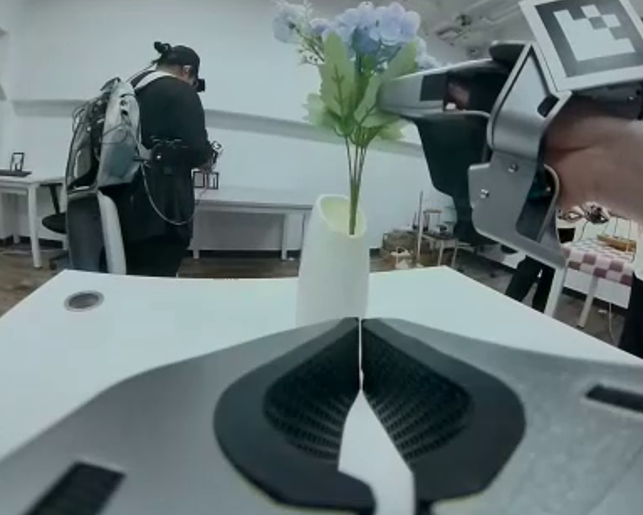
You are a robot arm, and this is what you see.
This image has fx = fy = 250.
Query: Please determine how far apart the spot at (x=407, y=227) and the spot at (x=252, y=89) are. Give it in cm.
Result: 243.2
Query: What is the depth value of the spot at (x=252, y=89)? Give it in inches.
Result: 82.0
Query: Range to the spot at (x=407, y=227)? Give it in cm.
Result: 315.4
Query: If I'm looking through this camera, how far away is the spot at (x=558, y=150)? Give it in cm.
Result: 9.9
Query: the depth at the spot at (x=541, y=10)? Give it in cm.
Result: 6.1
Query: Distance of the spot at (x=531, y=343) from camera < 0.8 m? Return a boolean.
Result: true
